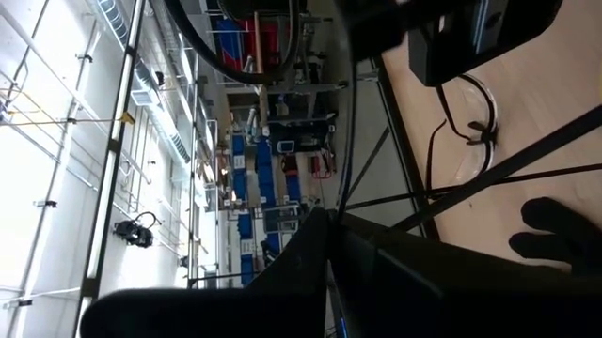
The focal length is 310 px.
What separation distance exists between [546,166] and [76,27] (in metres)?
4.526

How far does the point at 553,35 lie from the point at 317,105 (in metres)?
3.971

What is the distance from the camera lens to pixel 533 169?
0.282m

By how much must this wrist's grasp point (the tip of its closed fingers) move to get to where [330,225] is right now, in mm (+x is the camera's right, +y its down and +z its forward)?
(-2, -3, -18)

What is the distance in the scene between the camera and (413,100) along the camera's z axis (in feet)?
1.605

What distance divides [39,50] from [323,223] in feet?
12.835

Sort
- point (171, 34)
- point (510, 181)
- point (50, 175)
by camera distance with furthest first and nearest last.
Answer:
point (171, 34)
point (50, 175)
point (510, 181)

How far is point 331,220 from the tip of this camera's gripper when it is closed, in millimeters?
14

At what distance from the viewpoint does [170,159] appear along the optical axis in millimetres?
5050

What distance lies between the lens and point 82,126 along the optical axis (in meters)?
3.365

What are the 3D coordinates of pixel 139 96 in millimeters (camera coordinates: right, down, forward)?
(-2378, -1101, 4406)

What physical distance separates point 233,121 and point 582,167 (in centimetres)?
492.2

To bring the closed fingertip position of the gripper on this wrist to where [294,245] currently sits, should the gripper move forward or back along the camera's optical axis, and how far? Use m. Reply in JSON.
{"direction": "back", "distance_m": 0.034}

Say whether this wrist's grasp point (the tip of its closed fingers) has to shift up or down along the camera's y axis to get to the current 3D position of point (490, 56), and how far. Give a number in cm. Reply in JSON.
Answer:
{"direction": "up", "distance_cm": 6.7}

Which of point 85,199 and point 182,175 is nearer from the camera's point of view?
point 85,199

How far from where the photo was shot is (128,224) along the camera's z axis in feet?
12.526

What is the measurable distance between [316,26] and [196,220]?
11.509 feet

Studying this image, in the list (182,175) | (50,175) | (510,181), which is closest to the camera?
(510,181)

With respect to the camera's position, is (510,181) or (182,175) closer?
(510,181)

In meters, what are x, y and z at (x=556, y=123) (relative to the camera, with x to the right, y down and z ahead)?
(0.217, -0.041, 0.257)

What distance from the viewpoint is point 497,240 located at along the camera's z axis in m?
0.333

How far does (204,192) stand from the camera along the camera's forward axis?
499.0 centimetres

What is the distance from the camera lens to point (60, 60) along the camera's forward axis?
123.96 inches

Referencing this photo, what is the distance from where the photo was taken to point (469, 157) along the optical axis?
364 mm

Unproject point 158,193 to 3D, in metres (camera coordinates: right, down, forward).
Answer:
(-2.226, 0.343, 4.675)

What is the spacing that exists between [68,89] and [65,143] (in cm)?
57.0

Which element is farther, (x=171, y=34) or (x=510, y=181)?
(x=171, y=34)
